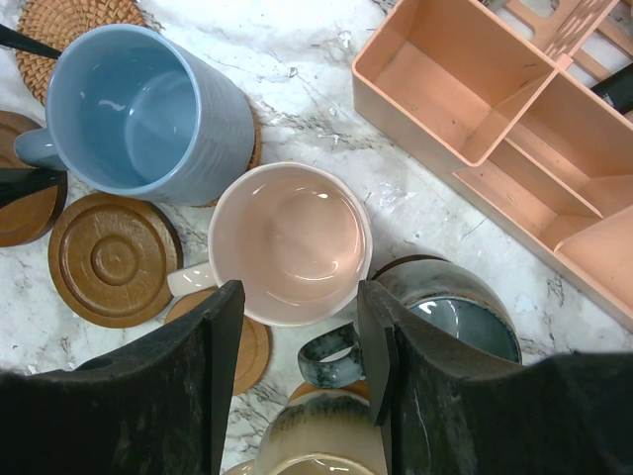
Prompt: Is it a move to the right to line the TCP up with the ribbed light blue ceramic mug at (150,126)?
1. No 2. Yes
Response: 1.

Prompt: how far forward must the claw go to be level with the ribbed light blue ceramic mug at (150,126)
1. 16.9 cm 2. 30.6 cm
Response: 1.

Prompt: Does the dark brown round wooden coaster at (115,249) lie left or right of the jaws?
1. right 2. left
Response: 2.

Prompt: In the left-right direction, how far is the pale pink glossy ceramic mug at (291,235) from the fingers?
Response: Left 1.2 cm.

